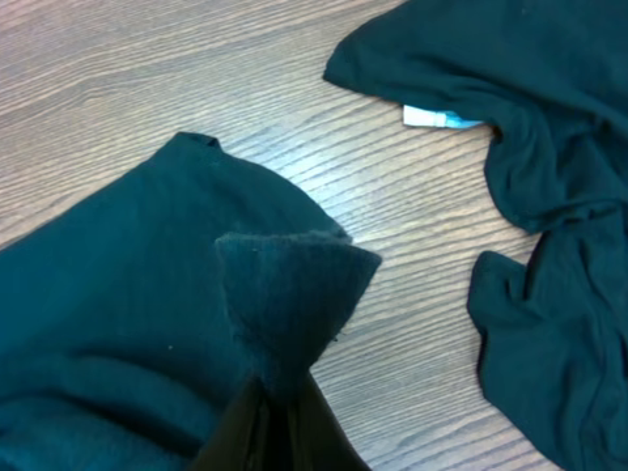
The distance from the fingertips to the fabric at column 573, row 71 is 37.5 centimeters.
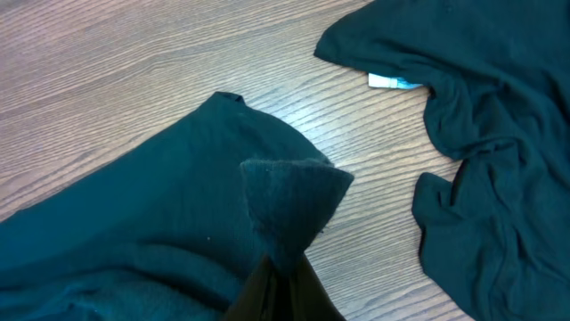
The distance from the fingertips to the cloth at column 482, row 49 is 37.6 centimeters.
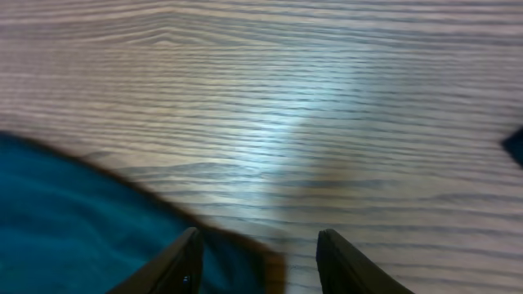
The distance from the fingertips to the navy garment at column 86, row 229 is 17.5 centimeters.
